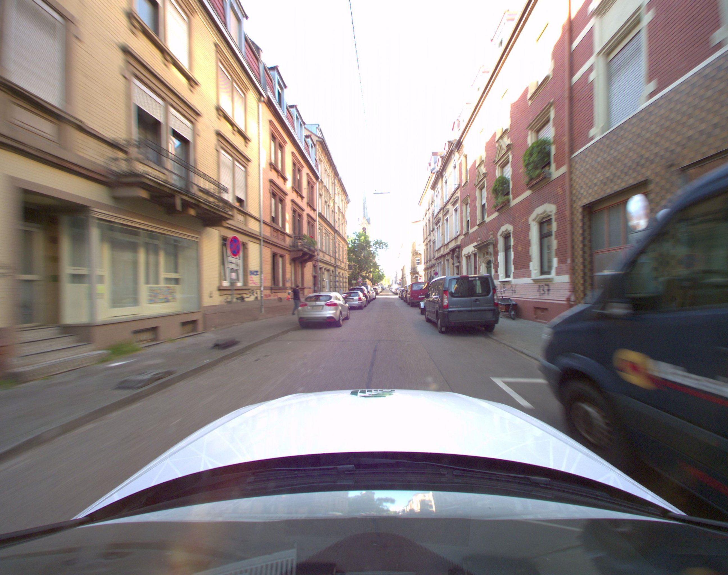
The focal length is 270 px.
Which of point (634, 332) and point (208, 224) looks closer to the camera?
point (634, 332)

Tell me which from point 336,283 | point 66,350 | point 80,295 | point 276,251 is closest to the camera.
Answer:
point 66,350

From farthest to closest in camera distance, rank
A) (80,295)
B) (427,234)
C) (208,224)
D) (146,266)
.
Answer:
(427,234), (208,224), (146,266), (80,295)

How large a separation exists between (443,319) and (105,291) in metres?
9.14

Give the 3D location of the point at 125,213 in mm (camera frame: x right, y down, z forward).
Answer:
(-5894, -1732, 6606)

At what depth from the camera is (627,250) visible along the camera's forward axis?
2.02m

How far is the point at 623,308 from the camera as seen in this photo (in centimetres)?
200

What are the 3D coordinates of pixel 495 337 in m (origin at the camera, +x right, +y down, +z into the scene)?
(3.82, 1.54, 8.21)

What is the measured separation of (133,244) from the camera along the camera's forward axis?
302 inches

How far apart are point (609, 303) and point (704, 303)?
0.45 metres

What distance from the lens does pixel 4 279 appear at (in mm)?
4468

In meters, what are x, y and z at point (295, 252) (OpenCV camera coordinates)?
(-4.76, -2.15, 17.71)

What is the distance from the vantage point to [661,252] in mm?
1793

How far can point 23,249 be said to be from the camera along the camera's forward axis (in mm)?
4745

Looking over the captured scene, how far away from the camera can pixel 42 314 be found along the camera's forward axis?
5.69 metres

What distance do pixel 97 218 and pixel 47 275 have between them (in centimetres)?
154

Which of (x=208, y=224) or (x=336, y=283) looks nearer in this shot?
(x=208, y=224)

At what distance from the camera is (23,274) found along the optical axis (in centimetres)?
475

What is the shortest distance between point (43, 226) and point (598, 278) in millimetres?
9377

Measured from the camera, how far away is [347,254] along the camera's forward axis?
43154mm

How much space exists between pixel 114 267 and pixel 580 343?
32.0 ft

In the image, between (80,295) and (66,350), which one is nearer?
(66,350)

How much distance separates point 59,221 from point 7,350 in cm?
292
